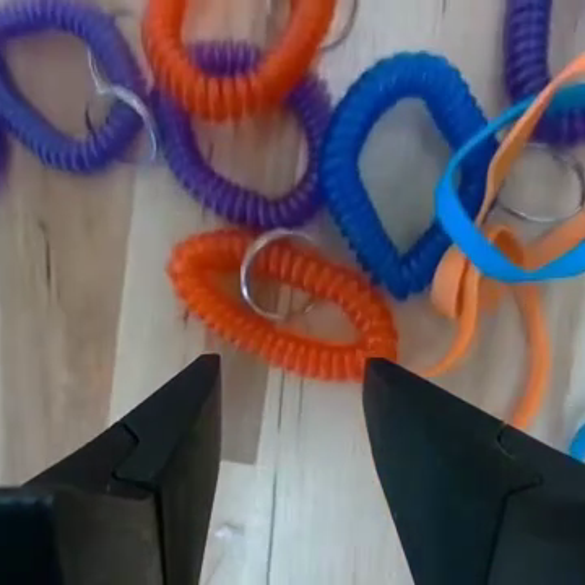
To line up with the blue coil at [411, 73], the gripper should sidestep right.
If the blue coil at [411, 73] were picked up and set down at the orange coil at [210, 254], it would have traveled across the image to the left.
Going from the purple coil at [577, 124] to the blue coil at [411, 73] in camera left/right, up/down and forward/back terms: 4.2 cm left, 1.0 cm up and 0.4 cm back.
